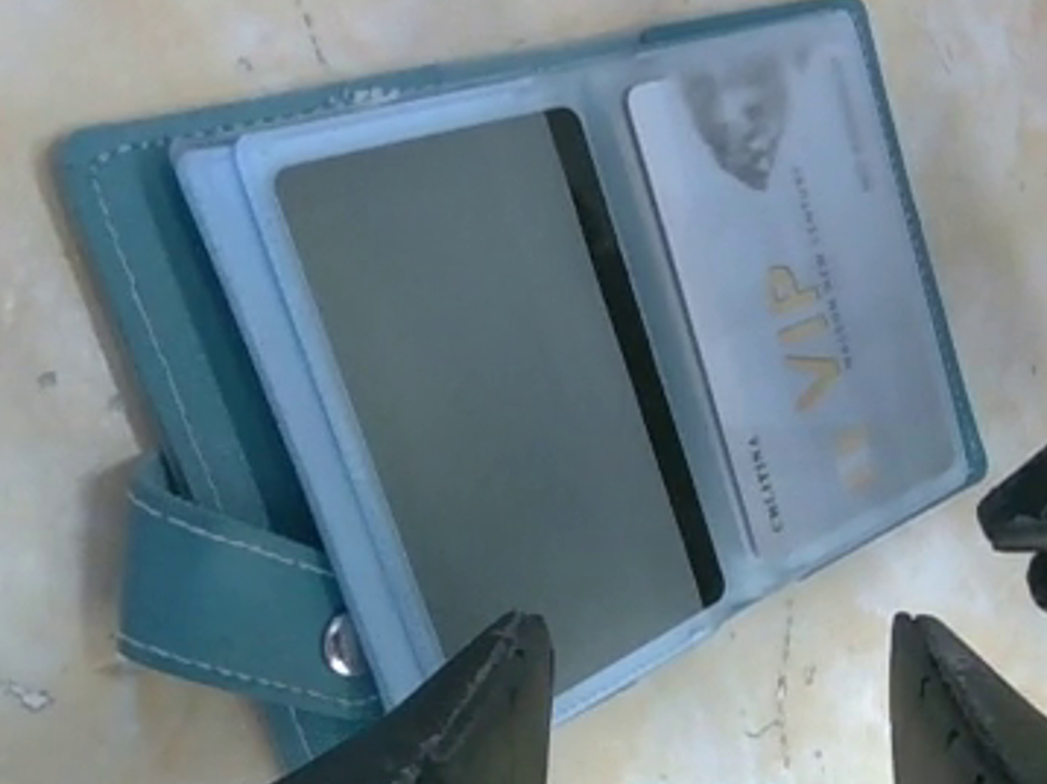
What does the white VIP card measure lengthwise?
[A] 0.089m
[B] 0.161m
-> A
Depth reading at the white VIP card?
[A] 0.443m
[B] 0.224m
-> B
